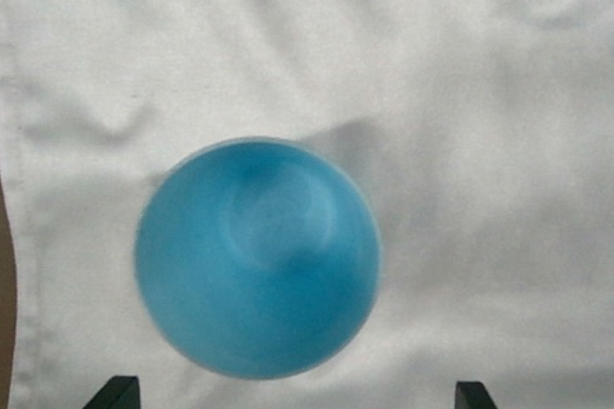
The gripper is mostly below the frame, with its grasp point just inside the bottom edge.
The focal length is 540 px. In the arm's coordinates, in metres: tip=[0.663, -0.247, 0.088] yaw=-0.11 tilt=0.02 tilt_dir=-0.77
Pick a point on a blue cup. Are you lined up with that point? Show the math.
Blue cup: pixel (259, 248)
Spot straight below the gripper: (306, 318)
Offset right in the image ≈ -0.013 m
Offset up in the image ≈ 0.045 m
Image right, in the arm's axes = (cos(yaw), sin(yaw)) = (cos(-0.11), sin(-0.11)) = (0.994, -0.110)
Image up, in the arm's axes = (-sin(yaw), cos(yaw)) = (0.110, 0.994)
Move = offset right × image right + offset up × image up = -0.013 × (0.994, -0.110) + 0.045 × (0.110, 0.994) = (-0.008, 0.046) m
Goal = tip + move = (0.663, -0.247) + (-0.008, 0.046) = (0.655, -0.201) m
Length of the move = √((-0.008)² + 0.046²) = 0.047 m
Lined up (within 0.02 m)? 0.047 ≥ 0.02, so no
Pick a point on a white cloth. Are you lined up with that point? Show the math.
White cloth: pixel (526, 51)
Spot straight below the gripper: (306, 318)
Offset right in the image ≈ 0.100 m
Offset up in the image ≈ 0.119 m
Image right, in the arm's axes = (cos(yaw), sin(yaw)) = (cos(-0.11), sin(-0.11)) = (0.994, -0.110)
Image up, in the arm's axes = (-sin(yaw), cos(yaw)) = (0.110, 0.994)
Move = offset right × image right + offset up × image up = 0.100 × (0.994, -0.110) + 0.119 × (0.110, 0.994) = (0.112, 0.107) m
Goal = tip + move = (0.663, -0.247) + (0.112, 0.107) = (0.775, -0.140) m
Length of the move = √(0.112² + 0.107²) = 0.155 m
Lined up (within 0.02 m)? 0.155 ≥ 0.02, so no
